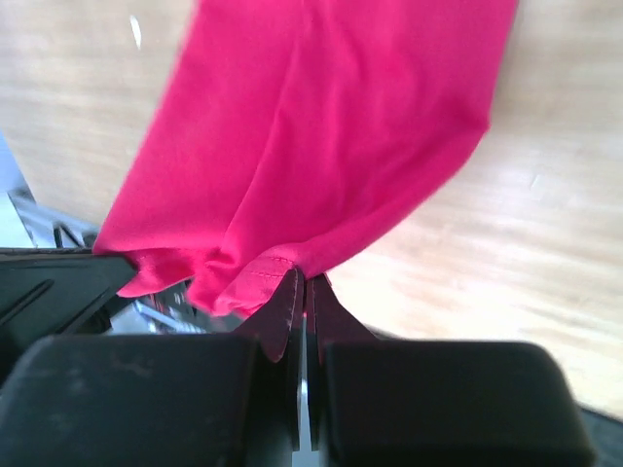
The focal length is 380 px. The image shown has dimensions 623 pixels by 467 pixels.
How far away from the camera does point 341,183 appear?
20.8 cm

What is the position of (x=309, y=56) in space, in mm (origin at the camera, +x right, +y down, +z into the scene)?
(-2, -94, 203)

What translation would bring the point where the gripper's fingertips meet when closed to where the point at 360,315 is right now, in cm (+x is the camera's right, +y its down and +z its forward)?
(4.2, 4.9, 16.2)

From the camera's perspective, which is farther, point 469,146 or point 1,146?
point 1,146

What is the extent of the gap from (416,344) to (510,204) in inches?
7.90

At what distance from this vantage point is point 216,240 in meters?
0.208

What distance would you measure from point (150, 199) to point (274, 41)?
0.361 ft

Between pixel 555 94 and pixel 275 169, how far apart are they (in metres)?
0.141

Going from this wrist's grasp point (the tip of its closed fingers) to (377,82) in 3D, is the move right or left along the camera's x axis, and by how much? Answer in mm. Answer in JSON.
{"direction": "right", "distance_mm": 36}

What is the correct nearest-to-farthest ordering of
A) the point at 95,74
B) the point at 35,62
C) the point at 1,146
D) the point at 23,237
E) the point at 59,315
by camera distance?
the point at 59,315, the point at 95,74, the point at 35,62, the point at 1,146, the point at 23,237

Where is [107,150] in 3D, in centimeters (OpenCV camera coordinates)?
(-21.2, -8.5, 39.0)

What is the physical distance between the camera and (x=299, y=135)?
211 mm

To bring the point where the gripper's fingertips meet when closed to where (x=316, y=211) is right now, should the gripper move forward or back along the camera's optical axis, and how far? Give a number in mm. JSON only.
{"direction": "forward", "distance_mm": 64}

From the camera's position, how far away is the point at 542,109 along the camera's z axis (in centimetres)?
17.9

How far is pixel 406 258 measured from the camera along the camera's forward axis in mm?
261

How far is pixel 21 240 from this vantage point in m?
0.641

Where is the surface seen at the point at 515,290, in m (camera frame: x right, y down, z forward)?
(0.123, 0.035, 0.230)

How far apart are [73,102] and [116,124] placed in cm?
6.5

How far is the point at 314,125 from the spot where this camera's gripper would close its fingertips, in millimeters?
97

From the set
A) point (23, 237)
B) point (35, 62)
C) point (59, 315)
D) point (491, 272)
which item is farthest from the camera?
point (23, 237)

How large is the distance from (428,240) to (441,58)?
4.32 inches

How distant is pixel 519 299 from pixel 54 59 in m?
0.449

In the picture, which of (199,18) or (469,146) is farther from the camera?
(199,18)

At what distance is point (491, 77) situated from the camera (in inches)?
7.01

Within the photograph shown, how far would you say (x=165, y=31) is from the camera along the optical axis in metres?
0.276

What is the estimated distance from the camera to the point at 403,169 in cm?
20.1
